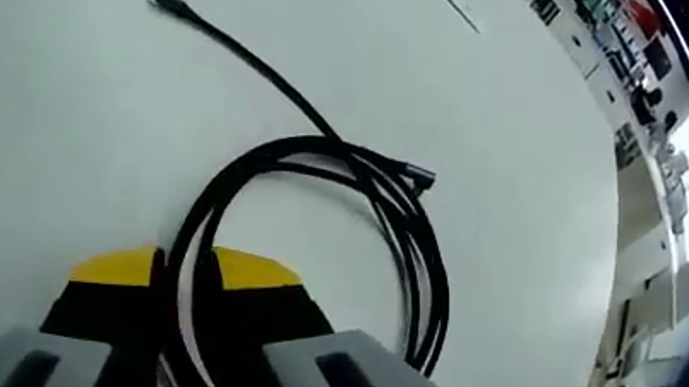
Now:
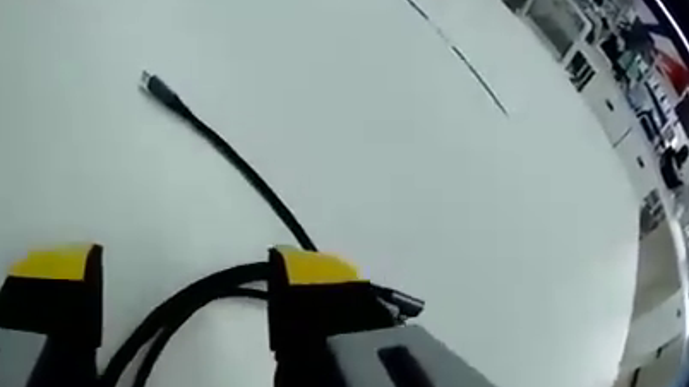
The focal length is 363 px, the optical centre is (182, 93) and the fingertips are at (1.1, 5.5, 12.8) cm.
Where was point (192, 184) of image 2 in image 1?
[212, 79]
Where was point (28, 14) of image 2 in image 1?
out of view
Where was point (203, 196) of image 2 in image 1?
[223, 89]
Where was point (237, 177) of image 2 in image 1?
[251, 72]
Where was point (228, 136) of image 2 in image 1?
[236, 38]
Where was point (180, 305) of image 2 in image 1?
[223, 182]
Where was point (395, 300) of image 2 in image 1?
[409, 173]
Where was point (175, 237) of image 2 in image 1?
[203, 133]
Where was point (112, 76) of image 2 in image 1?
out of view
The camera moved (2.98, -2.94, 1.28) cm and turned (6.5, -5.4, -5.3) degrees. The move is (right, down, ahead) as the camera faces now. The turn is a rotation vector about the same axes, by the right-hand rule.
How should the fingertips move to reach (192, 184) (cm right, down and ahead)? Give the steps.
Same point in image 1: (212, 79)
Lens distortion: small
Corrected for the turn = (212, 79) rotated by (-6.5, 5.4, 5.3) degrees = (246, 125)
Parallax in y = 125 - 184 = -59 px
Pixels from centre = 125 - 93 = 32 px
Depth = (focal length * move down - pixels from centre * move ahead) / parallax = (363 * (-2.94) - 32 * 1.28) / (-59) = (-1067.22 - 40.96) / (-59) = -1108.18 / (-59) = 18.8 cm
Right of the camera = (x - centre x) * depth / focal length = (192 - 182) * 18.8 / 363 = 0.5 cm
Down from the camera = (y - centre y) * depth / focal length = (184 - 93) * 18.8 / 363 = 4.7 cm
From the fingertips = (right, down, depth) - fingertips = (0.5, 4.7, 18.8) - (1.1, 5.5, 12.8) = (-0.6, -0.8, 6.0) cm
Between the fingers? no
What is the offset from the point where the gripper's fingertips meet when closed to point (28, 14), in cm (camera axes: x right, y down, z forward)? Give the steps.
Same point in image 1: out of view, so can't triangulate
Depth ~ 25.0 cm
Right of the camera ~ -11.6 cm
Down from the camera ~ -5.9 cm
From the fingertips = (right, down, depth) - fingertips = (-11.6, -5.9, 25.0) - (1.1, 5.5, 12.8) = (-12.7, -11.4, 12.2) cm
Between the fingers? no
